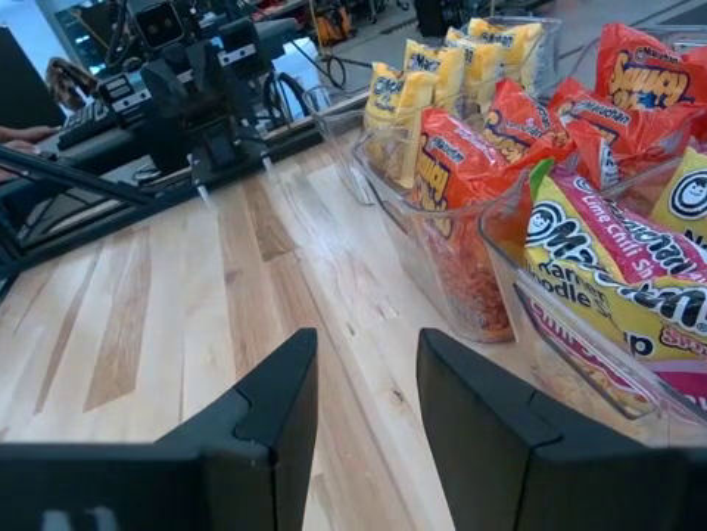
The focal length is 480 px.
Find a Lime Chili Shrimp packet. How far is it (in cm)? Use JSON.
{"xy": [695, 316], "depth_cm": 14.1}
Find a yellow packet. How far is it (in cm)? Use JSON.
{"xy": [441, 61], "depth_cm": 47.9}
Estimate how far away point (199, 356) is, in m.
0.389
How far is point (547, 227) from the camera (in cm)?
20.4
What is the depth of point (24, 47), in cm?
391.2
